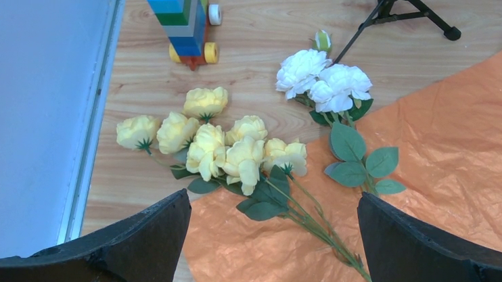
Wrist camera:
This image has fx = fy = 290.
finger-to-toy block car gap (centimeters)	27.4
